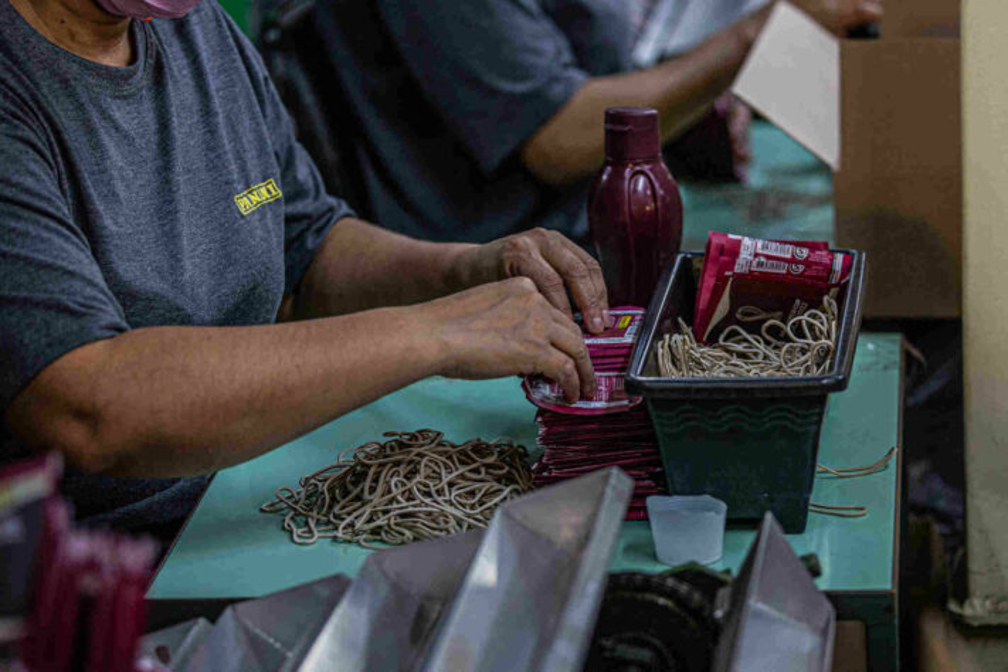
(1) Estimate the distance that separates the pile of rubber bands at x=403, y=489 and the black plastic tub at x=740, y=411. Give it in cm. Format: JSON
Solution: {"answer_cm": 30.2}
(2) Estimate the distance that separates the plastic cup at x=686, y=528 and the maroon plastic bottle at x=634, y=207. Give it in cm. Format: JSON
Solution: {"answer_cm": 44.4}
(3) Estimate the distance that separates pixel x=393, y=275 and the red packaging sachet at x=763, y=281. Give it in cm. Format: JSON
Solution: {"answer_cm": 44.8}
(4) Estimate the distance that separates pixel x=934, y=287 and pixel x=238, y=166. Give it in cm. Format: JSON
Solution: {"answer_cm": 83.5}
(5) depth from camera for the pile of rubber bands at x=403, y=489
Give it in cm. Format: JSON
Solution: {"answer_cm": 148.8}
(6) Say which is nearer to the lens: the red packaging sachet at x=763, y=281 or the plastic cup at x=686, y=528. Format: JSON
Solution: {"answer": "plastic cup"}
